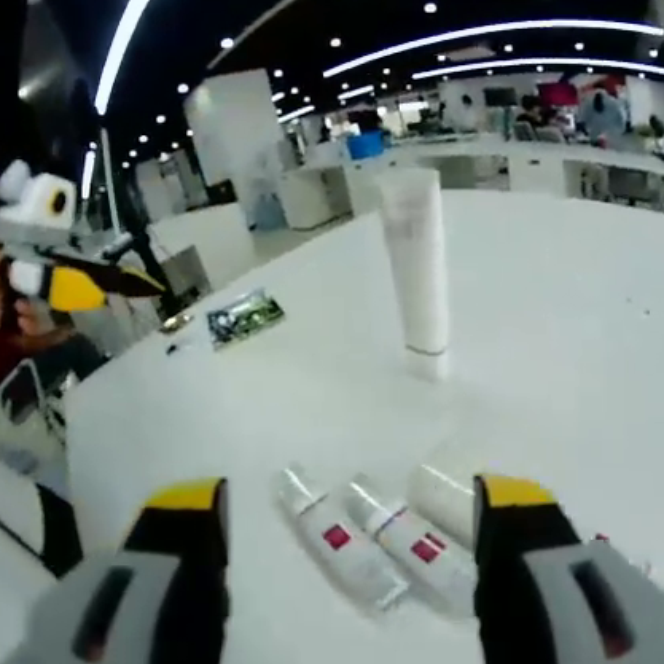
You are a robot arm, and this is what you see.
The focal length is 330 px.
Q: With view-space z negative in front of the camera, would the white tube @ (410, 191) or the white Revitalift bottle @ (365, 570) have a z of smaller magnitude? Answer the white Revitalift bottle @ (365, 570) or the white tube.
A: the white Revitalift bottle
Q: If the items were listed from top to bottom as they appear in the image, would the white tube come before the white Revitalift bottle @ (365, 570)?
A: yes
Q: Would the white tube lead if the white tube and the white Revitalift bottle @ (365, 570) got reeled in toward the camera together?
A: no
